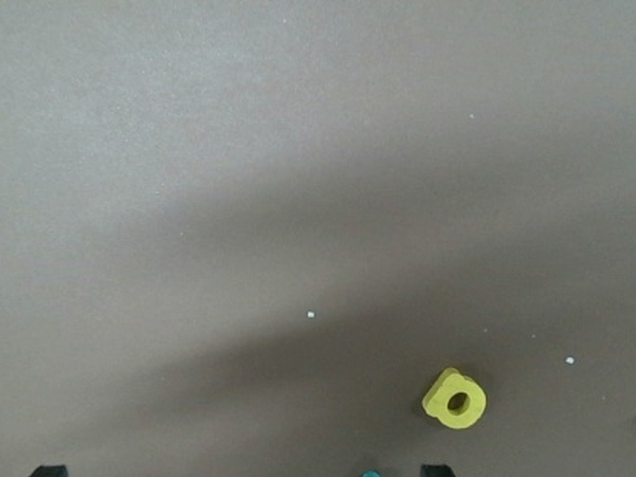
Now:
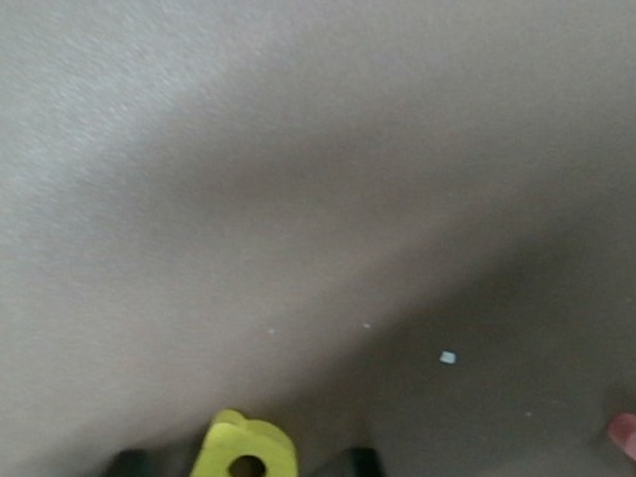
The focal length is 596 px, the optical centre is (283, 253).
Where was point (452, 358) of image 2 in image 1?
[572, 361]
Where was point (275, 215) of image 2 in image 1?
[502, 271]
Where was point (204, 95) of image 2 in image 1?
[484, 205]
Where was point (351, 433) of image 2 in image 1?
[511, 391]
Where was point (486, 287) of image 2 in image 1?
[597, 327]
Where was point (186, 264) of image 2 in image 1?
[452, 287]
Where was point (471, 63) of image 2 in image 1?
[616, 214]
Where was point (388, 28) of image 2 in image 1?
[580, 190]
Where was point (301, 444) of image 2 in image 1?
[484, 392]
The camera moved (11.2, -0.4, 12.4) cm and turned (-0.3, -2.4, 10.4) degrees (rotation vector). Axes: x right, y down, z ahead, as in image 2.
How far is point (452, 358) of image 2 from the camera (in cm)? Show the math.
In image 1: (572, 361)
Lens distortion: small
With the camera's turn undone = (572, 361) rotated by (0.3, 2.4, -10.4) degrees = (618, 303)
Shift in x = 618 - 452 = 166 px
Pixels from centre = 618 - 283 = 335 px
Depth = (focal length * move right - pixels from centre * move ahead) / shift = (596 * 11.2 - 335 * 12.4) / 166 = (6675.2 - 4154) / 166 = 2521.2 / 166 = 15.2 cm
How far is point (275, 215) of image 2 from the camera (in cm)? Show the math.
In image 1: (502, 271)
Lens distortion: small
With the camera's turn undone = (502, 271) rotated by (0.3, 2.4, -10.4) degrees = (530, 225)
Shift in x = 530 - 275 = 255 px
Pixels from centre = 530 - 283 = 247 px
Depth = (focal length * move right - pixels from centre * move ahead) / shift = (596 * 11.2 - 247 * 12.4) / 255 = (6675.2 - 3062.8) / 255 = 3612.4 / 255 = 14.2 cm
